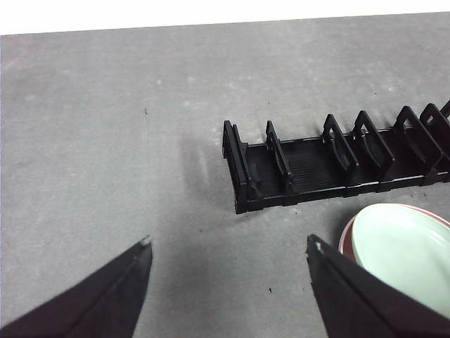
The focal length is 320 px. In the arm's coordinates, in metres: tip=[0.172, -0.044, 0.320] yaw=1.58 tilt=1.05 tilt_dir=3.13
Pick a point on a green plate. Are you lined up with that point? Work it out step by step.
Green plate: at (408, 249)
Going straight down, the gripper lands: below the picture
Gap right in the picture ≈ 0.257 m
Gap up in the picture ≈ 0.144 m
Picture right, in the arm's axes = (cos(yaw), sin(yaw)) = (cos(1.58), sin(1.58)) = (-0.009, 1.000)
Picture up, in the arm's axes = (-sin(yaw), cos(yaw)) = (-1.000, -0.009)
Move = gap right · picture right + gap up · picture up = 0.257 · (-0.009, 1.000) + 0.144 · (-1.000, -0.009) = (-0.146, 0.256) m
New position = tip + move = (0.172, -0.044) + (-0.146, 0.256) = (0.026, 0.212) m
Distance to move = √((-0.146)² + 0.256²) = 0.295 m
Lined up (within 0.02 m)? 0.295 ≥ 0.02, so no
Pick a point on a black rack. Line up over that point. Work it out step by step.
Black rack: at (330, 165)
Going straight down, the gripper lands: below the picture
Gap right in the picture ≈ 0.173 m
Gap up in the picture ≈ 0.282 m
Picture right, in the arm's axes = (cos(yaw), sin(yaw)) = (cos(1.58), sin(1.58)) = (-0.009, 1.000)
Picture up, in the arm's axes = (-sin(yaw), cos(yaw)) = (-1.000, -0.009)
Move = gap right · picture right + gap up · picture up = 0.173 · (-0.009, 1.000) + 0.282 · (-1.000, -0.009) = (-0.284, 0.170) m
New position = tip + move = (0.172, -0.044) + (-0.284, 0.170) = (-0.112, 0.126) m
Distance to move = √((-0.284)² + 0.170²) = 0.331 m
Lined up before moving (within 0.02 m)? 0.331 ≥ 0.02, so no
